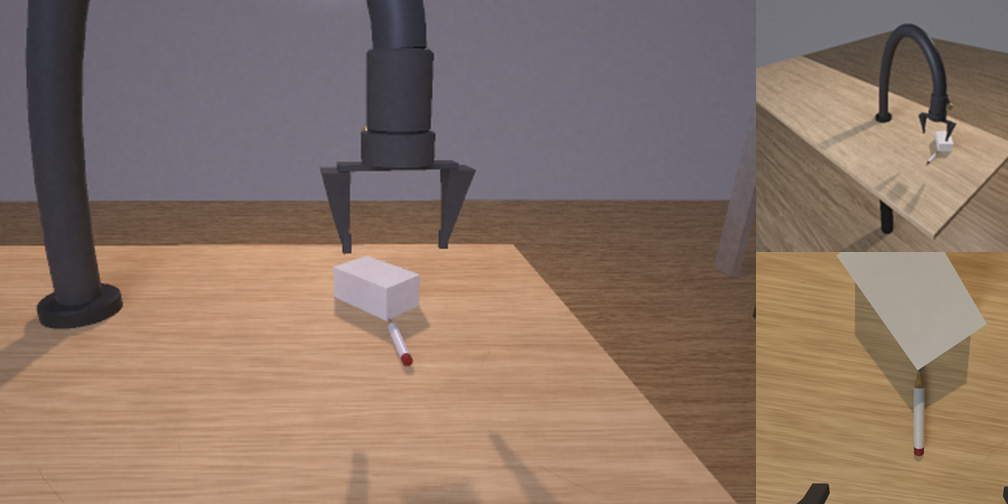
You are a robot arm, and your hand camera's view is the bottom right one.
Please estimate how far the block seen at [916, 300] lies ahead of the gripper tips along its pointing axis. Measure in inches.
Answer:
Around 2.5 in
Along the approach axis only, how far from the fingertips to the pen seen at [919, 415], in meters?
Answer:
Around 0.096 m
